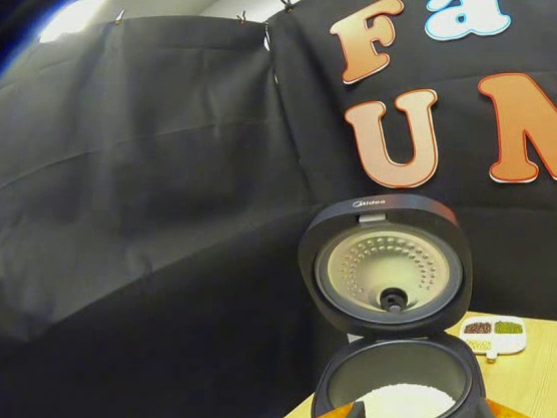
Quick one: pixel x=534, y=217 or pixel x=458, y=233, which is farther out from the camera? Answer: pixel x=534, y=217
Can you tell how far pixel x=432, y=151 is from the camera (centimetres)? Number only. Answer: 77.8
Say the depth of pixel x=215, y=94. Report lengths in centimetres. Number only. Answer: 106.7
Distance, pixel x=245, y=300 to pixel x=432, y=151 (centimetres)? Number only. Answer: 72.3
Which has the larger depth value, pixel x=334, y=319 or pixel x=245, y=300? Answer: pixel x=245, y=300
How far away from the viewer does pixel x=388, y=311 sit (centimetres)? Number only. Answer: 42.4
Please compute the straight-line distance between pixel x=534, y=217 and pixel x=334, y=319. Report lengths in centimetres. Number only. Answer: 52.9
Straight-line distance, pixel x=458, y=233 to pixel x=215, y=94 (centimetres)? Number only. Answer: 99.9
